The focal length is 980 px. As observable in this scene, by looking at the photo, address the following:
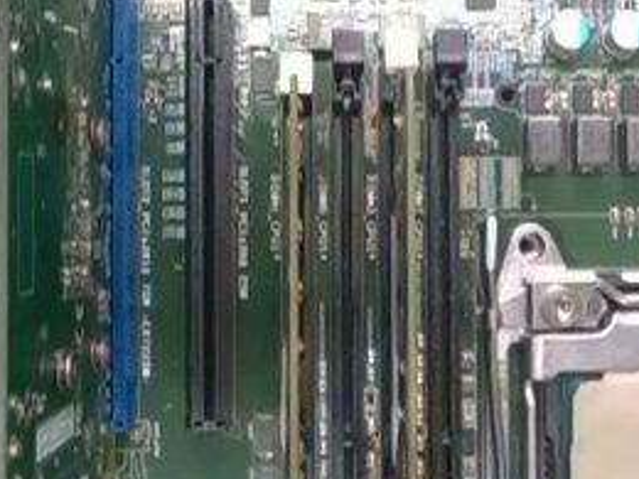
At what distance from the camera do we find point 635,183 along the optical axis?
0.677 ft

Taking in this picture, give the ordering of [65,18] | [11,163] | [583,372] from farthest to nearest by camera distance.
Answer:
[583,372], [65,18], [11,163]

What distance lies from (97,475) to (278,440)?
0.128 ft

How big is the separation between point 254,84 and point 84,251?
2.16 inches

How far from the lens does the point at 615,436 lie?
20.0 cm

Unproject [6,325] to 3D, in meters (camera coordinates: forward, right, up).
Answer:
(0.138, -0.044, -0.012)

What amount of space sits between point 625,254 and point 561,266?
0.01m

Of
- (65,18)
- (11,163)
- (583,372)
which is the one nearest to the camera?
(11,163)

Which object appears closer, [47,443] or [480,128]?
[47,443]

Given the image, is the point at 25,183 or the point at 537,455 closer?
the point at 25,183

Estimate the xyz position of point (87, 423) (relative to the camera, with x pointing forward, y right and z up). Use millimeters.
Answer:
(180, -42, -33)

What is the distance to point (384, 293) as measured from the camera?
0.20 metres

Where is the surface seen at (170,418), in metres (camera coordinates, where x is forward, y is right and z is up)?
(0.209, -0.031, -0.038)

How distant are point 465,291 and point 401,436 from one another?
0.03 meters

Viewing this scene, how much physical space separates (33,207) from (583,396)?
117 millimetres

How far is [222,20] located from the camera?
199mm

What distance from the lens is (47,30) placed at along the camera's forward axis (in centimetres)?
15.4

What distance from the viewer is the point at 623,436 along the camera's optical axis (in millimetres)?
200

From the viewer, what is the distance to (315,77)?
0.666 feet

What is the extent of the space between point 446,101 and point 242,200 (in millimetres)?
48

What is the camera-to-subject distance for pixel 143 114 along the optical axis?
209 millimetres

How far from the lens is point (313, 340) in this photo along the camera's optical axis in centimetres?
20.6
